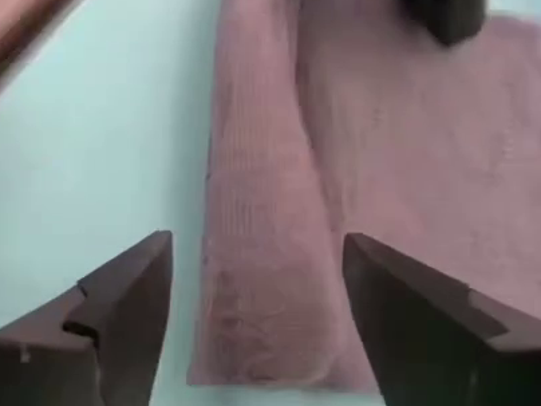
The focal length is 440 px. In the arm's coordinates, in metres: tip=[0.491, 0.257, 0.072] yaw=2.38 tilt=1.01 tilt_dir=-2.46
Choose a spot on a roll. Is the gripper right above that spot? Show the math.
Roll: at (255, 296)
Where the gripper would land: (217, 308)
Error right in the picture ~ 0.012 m
Error up in the picture ~ 0.003 m
Picture right, in the arm's axes = (cos(yaw), sin(yaw)) = (cos(2.38), sin(2.38)) = (-0.724, 0.690)
Picture up, in the arm's axes = (-sin(yaw), cos(yaw)) = (-0.690, -0.724)
Move = error right * picture right + error up * picture up = 0.012 * (-0.724, 0.690) + 0.003 * (-0.690, -0.724) = (-0.011, 0.006) m
Target = tip + move = (0.491, 0.257) + (-0.011, 0.006) = (0.480, 0.263) m
Distance to move = sqrt((-0.011)**2 + 0.006**2) = 0.013 m
Lined up (within 0.02 m)? 0.013 < 0.02, so yes
